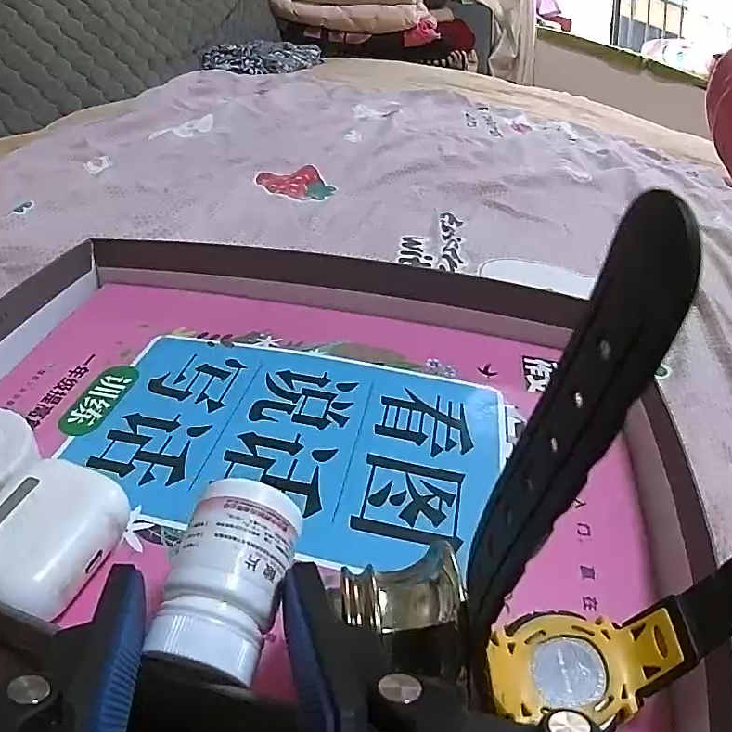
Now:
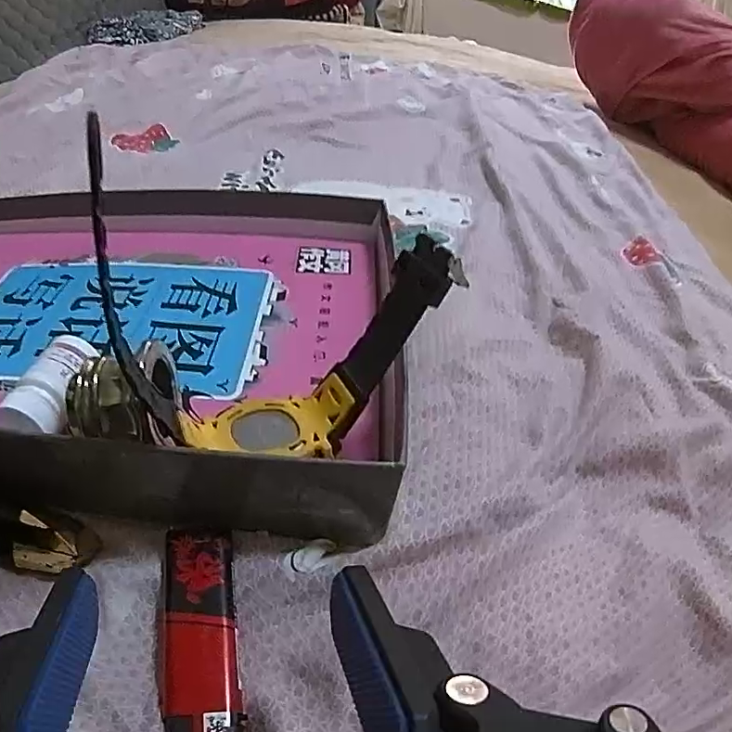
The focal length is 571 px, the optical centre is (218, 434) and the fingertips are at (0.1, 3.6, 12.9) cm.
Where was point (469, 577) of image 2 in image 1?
out of view
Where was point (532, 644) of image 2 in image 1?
out of view
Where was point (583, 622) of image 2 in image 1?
out of view
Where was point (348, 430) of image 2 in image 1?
[660, 687]
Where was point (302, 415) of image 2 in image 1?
[613, 652]
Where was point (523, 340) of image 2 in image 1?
out of view
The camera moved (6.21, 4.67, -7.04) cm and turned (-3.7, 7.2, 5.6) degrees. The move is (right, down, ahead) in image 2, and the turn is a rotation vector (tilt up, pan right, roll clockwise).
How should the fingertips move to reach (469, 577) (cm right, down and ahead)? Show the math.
In image 1: out of view, so can't triangulate
Depth: about 17.1 cm
Right of the camera: about 8.3 cm
Down from the camera: about 4.7 cm
From the fingertips = (right, down, depth) - fingertips = (8.3, 4.7, 17.1) - (0.1, 3.6, 12.9) = (8.2, 1.1, 4.2) cm
Between the fingers? no
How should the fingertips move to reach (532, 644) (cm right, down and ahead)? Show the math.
In image 1: out of view, so can't triangulate
Depth: about 15.0 cm
Right of the camera: about 9.8 cm
Down from the camera: about 6.6 cm
From the fingertips = (right, down, depth) - fingertips = (9.8, 6.6, 15.0) - (0.1, 3.6, 12.9) = (9.7, 3.0, 2.1) cm
Between the fingers? no
